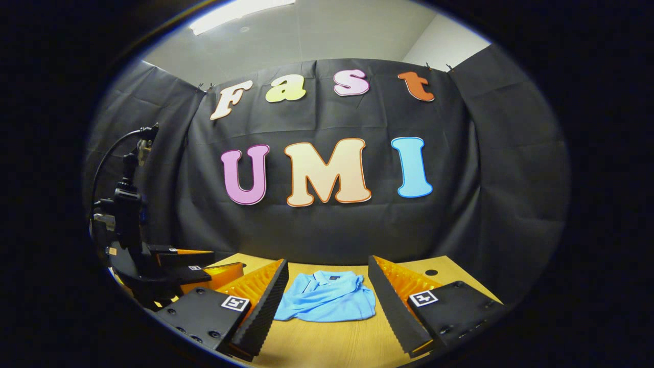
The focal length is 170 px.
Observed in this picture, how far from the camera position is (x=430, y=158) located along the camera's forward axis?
65.3 centimetres

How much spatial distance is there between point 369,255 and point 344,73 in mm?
1153

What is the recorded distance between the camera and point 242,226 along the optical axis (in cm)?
68.6

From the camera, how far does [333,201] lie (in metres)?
0.663

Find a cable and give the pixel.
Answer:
(108, 154)

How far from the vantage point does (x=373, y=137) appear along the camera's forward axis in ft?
2.285

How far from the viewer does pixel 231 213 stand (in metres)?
0.673

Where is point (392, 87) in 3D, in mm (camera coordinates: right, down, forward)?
(384, -673, 735)

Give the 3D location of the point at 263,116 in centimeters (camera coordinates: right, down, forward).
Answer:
(-33.2, -42.1, 72.2)

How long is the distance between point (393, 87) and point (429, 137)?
0.417 meters

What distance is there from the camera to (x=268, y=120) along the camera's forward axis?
71.9 centimetres

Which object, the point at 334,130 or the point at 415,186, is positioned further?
the point at 334,130

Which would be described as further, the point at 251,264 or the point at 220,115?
the point at 220,115

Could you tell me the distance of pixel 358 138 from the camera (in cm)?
69.9

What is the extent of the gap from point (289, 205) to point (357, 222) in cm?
30.0

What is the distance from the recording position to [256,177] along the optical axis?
0.681 m

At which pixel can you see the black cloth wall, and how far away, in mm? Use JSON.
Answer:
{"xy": [327, 229], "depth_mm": 666}

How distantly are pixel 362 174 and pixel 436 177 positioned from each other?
0.360 m
